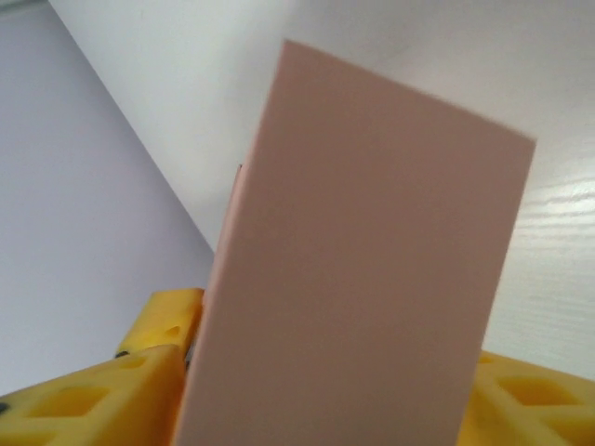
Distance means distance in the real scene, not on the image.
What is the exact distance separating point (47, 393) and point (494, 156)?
3.57 inches

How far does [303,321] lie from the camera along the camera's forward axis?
6.0 cm

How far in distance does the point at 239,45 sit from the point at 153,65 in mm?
193

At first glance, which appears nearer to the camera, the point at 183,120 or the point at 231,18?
the point at 231,18

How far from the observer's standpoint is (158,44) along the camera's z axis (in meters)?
0.35

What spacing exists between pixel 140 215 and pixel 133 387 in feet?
2.11

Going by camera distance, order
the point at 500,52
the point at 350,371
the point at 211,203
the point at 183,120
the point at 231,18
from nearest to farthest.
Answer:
the point at 350,371 → the point at 500,52 → the point at 231,18 → the point at 183,120 → the point at 211,203

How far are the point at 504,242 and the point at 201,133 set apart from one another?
373 millimetres

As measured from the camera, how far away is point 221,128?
343mm

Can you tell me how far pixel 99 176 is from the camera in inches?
24.61

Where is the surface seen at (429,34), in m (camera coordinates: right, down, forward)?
(0.050, -0.073, 0.139)

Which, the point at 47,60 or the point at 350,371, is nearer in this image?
the point at 350,371

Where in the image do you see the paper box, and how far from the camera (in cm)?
(372, 260), 5.9 cm

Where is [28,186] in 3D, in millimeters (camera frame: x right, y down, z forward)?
(-433, -57, 574)

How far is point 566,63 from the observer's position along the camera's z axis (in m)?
0.11

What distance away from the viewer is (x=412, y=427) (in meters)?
0.06

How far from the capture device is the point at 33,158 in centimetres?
57.9

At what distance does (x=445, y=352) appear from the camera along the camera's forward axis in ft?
0.20
